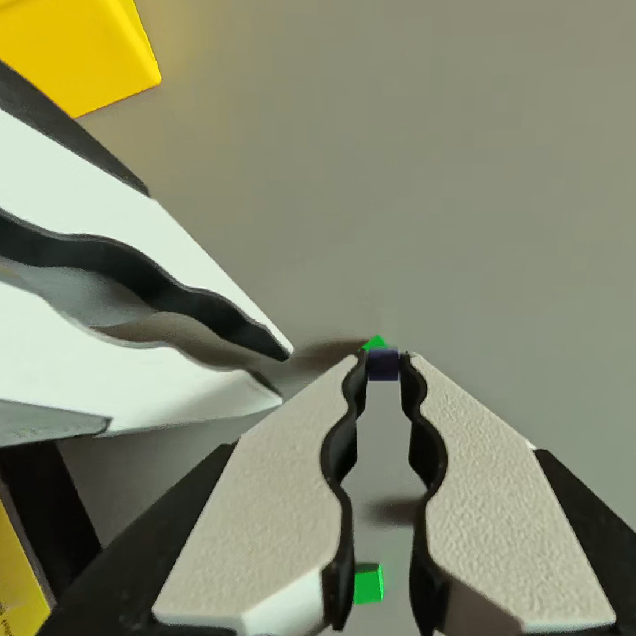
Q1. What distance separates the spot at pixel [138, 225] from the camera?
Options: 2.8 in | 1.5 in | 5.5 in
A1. 5.5 in

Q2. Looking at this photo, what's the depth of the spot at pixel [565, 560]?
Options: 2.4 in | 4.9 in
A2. 2.4 in

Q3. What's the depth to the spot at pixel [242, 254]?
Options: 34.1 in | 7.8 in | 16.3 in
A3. 7.8 in

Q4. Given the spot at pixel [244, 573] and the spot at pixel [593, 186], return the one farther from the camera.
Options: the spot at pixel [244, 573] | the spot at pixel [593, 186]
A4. the spot at pixel [593, 186]

